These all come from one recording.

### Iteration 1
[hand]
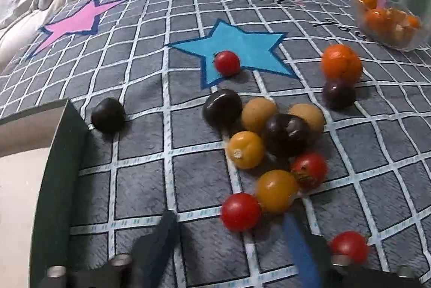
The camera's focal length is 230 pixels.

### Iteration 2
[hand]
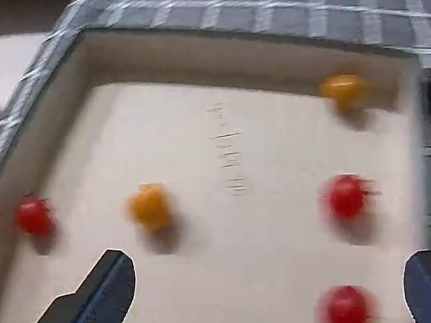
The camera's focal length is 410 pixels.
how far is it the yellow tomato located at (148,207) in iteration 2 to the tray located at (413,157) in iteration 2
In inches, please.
approx. 5.0in

